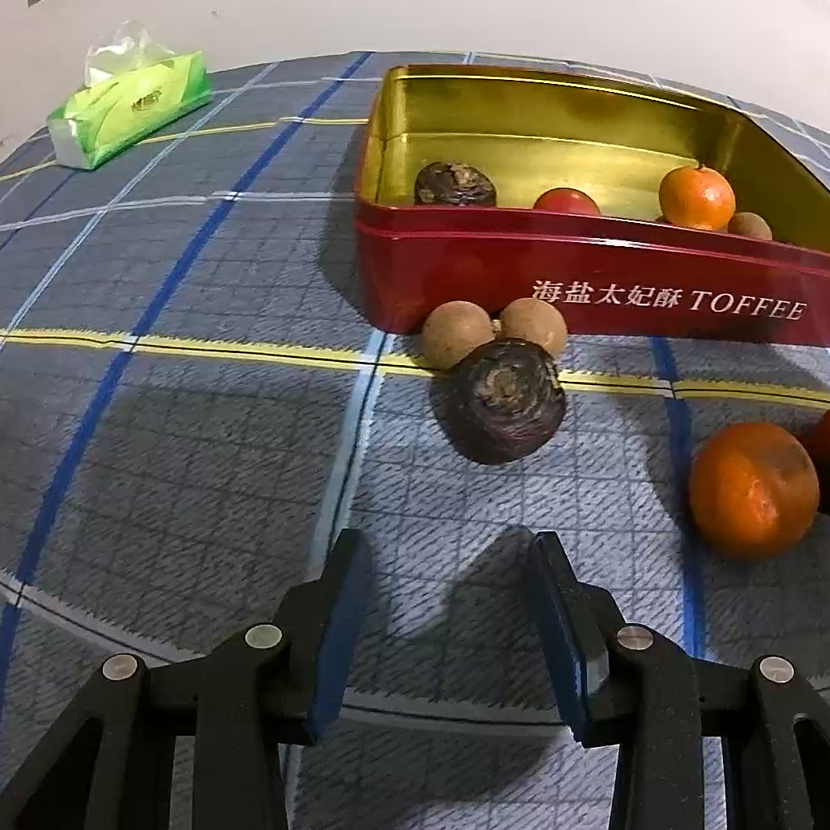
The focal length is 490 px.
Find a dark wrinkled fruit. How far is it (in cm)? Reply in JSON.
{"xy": [505, 403], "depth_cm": 13.6}
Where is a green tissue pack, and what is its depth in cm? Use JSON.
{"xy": [131, 107], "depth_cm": 27.5}
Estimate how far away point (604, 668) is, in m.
0.071
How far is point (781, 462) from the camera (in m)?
0.113
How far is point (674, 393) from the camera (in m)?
0.162
